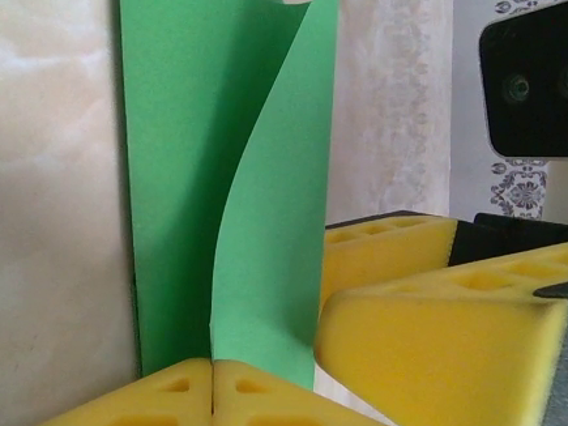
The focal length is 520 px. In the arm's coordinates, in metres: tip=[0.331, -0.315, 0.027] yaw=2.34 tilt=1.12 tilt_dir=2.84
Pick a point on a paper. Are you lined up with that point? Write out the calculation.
Paper: at (230, 64)
Where the gripper would land if lowered vertically: (153, 374)
Offset right in the picture ≈ 0.016 m
Offset up in the picture ≈ 0.062 m
Picture right, in the arm's axes = (cos(yaw), sin(yaw)) = (cos(2.34), sin(2.34)) = (-0.696, 0.718)
Picture up, in the arm's axes = (-sin(yaw), cos(yaw)) = (-0.718, -0.696)
Move = offset right × picture right + offset up × picture up = 0.016 × (-0.696, 0.718) + 0.062 × (-0.718, -0.696) = (-0.056, -0.032) m
New position = tip + move = (0.331, -0.315) + (-0.056, -0.032) = (0.275, -0.347) m
Distance to move = √((-0.056)² + (-0.032)²) = 0.064 m
Lined up (within 0.02 m)? 0.064 ≥ 0.02, so no
